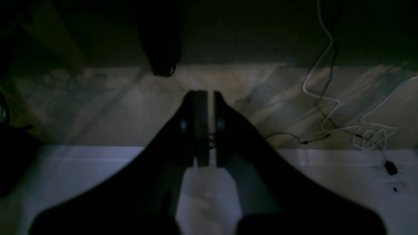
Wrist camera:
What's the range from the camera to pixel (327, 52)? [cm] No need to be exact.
63
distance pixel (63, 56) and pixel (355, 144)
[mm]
1572
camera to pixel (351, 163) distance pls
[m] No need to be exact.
1.11
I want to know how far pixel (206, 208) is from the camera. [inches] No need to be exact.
40
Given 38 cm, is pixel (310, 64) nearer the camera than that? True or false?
False.
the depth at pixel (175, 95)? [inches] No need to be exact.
32
